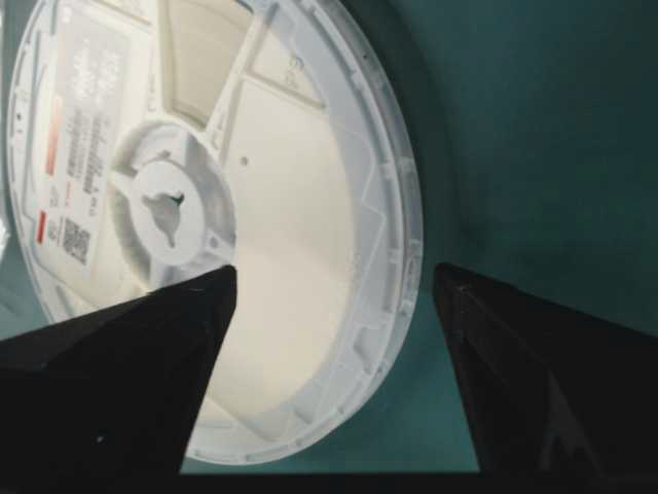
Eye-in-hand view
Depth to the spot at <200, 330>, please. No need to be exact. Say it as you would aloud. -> one hundred thirty-seven millimetres
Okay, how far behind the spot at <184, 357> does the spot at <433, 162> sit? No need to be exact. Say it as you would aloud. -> thirty-nine millimetres
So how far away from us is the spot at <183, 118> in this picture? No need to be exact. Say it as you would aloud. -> two hundred twelve millimetres
